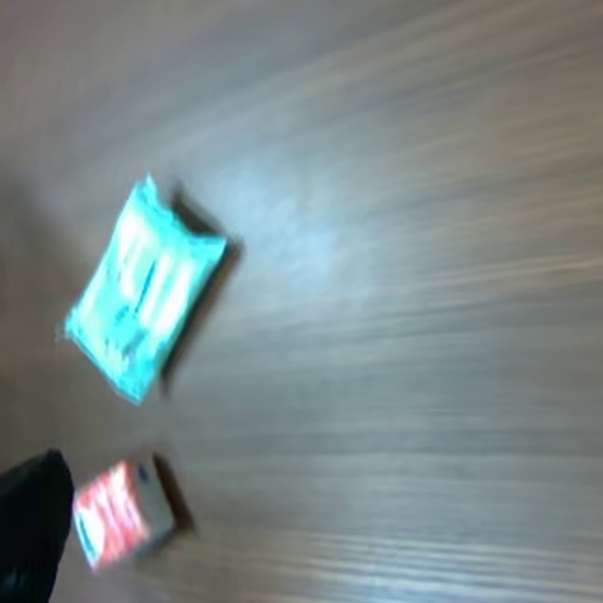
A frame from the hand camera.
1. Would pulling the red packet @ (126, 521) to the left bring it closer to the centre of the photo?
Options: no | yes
no
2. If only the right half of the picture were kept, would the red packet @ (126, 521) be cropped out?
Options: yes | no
yes
